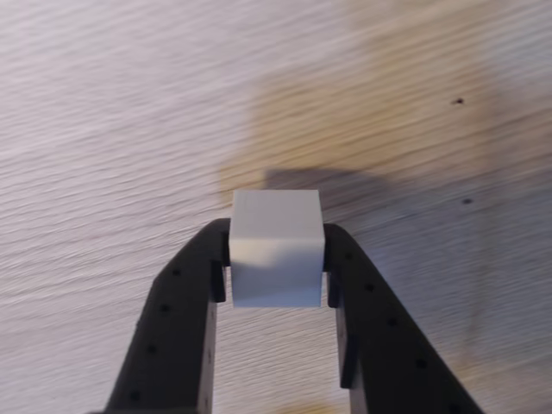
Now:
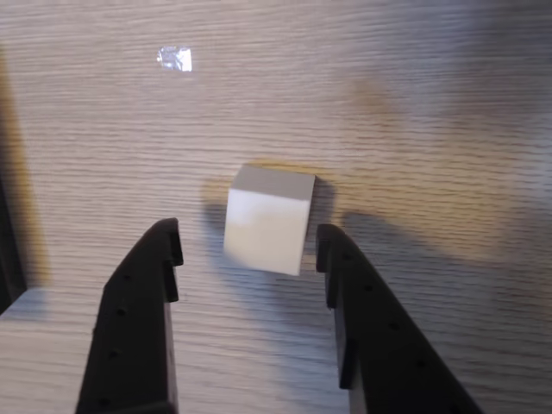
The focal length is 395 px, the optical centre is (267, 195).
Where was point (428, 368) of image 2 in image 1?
on the gripper
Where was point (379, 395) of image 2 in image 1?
on the gripper
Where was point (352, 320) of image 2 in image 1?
on the gripper
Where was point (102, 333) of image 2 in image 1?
on the gripper
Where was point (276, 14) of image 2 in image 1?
out of view
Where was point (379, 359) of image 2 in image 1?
on the gripper
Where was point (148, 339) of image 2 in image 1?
on the gripper
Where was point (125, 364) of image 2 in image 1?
on the gripper
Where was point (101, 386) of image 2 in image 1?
on the gripper
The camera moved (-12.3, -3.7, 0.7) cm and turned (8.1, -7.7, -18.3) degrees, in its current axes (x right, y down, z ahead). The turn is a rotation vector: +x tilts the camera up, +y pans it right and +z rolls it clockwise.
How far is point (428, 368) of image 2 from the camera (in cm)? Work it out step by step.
In image 1: it moves with the camera, so can't triangulate
Depth by eye ~ 6.6 cm
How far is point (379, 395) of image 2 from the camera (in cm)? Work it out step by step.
In image 1: it moves with the camera, so can't triangulate
Depth by eye ~ 6.2 cm
